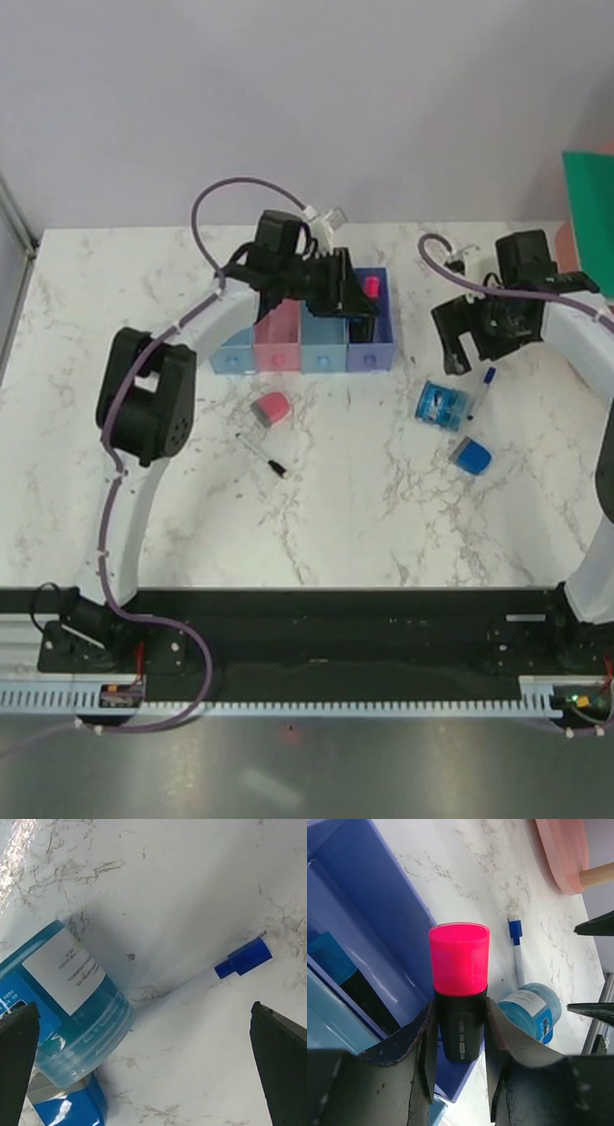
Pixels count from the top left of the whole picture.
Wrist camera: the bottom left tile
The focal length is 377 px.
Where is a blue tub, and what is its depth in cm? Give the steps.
Location: (64, 997)
Edges: (10, 955), (103, 1060)
Apparent span = √((103 − 10)² + (1060 − 955)²) = 140 px
Actual span ≈ 7.0 cm
Depth = focal length × actual span ÷ apparent span = 377 × 7.0 ÷ 140 = 18.9 cm
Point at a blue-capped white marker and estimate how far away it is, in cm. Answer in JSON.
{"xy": [227, 970], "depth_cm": 22.7}
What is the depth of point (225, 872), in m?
0.219
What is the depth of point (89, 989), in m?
0.194
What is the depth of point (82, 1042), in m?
0.190
